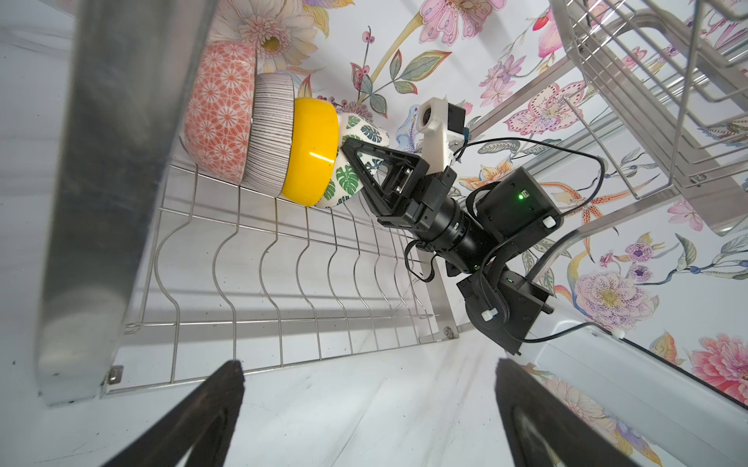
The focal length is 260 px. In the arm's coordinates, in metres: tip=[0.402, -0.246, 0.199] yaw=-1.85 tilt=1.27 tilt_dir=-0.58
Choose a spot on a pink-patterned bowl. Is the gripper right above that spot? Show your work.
Pink-patterned bowl: pixel (219, 106)
Spot straight below the gripper: (206, 417)
Gap right in the picture ~ -0.087 m (as if seen from straight overhead; perspective puts the point's pixel right of the landing spot)
Gap up in the picture ~ 0.162 m
Picture right, in the arm's axes = (cos(yaw), sin(yaw)) = (cos(-1.85), sin(-1.85)) = (-0.276, -0.961)
Picture up, in the arm's axes = (-sin(yaw), cos(yaw)) = (0.961, -0.276)
Move = gap right * picture right + gap up * picture up = -0.087 * (-0.276, -0.961) + 0.162 * (0.961, -0.276) = (0.180, 0.039) m
New position = tip + move = (0.402, -0.246) + (0.180, 0.039) = (0.582, -0.207) m
Length of the move = sqrt(0.180**2 + 0.039**2) = 0.184 m
Lined up (within 0.02 m)? 0.184 >= 0.02, so no
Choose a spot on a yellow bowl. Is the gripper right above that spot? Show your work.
Yellow bowl: pixel (315, 115)
Spot straight below the gripper: (206, 417)
Gap right in the picture ~ -0.021 m (as if seen from straight overhead; perspective puts the point's pixel right of the landing spot)
Gap up in the picture ~ 0.211 m
Picture right, in the arm's axes = (cos(yaw), sin(yaw)) = (cos(-1.85), sin(-1.85)) = (-0.276, -0.961)
Picture up, in the arm's axes = (-sin(yaw), cos(yaw)) = (0.961, -0.276)
Move = gap right * picture right + gap up * picture up = -0.021 * (-0.276, -0.961) + 0.211 * (0.961, -0.276) = (0.209, -0.038) m
New position = tip + move = (0.402, -0.246) + (0.209, -0.038) = (0.611, -0.284) m
Length of the move = sqrt(0.209**2 + (-0.038)**2) = 0.212 m
Lined up (within 0.02 m)? 0.212 >= 0.02, so no
